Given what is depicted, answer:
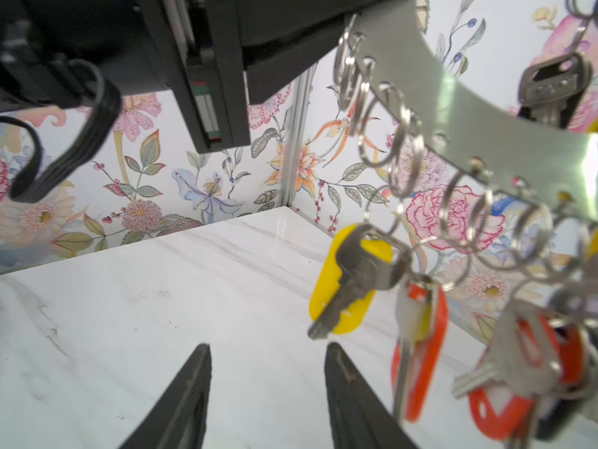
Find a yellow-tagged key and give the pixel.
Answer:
[347, 280]

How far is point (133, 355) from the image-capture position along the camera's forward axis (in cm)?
33.2

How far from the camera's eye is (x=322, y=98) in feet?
2.294

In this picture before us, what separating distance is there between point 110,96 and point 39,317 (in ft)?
1.518

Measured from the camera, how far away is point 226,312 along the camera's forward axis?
1.402 ft

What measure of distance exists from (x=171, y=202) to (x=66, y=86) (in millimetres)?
592

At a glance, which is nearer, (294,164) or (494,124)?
(494,124)

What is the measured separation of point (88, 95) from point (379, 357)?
46.6 centimetres

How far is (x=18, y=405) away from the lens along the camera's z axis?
0.840ft

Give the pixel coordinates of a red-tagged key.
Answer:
[421, 350]

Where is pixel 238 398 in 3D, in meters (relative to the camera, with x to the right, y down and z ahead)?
(-0.080, 0.208, 0.324)

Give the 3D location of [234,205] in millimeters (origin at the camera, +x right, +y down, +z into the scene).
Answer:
(-203, -56, 749)

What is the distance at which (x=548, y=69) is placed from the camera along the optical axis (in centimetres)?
14.1

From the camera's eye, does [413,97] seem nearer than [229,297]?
Yes

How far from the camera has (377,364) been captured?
0.415 m

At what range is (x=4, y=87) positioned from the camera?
69 mm

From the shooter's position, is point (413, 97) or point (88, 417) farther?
point (88, 417)

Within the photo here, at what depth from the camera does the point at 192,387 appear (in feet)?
0.231

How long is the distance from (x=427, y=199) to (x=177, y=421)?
23.68 inches
